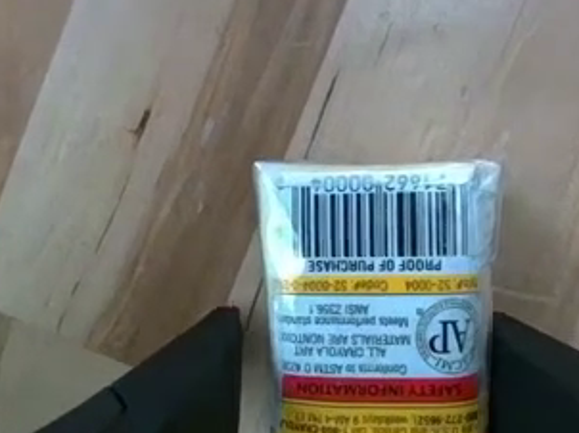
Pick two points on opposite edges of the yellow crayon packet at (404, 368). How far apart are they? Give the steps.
Actual span: about 2.9 cm
Edges: (273, 368), (486, 368)
Span in the image = 486 - 273 = 213 px
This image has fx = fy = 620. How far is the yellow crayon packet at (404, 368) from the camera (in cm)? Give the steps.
Distance = focal length * actual span / span in the image = 620 * 2.9 / 213 = 8.4 cm
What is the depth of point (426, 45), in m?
0.097
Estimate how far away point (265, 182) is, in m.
0.084
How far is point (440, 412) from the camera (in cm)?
8.4
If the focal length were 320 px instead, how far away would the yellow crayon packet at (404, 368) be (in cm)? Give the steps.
Distance = focal length * actual span / span in the image = 320 * 2.9 / 213 = 4.4 cm
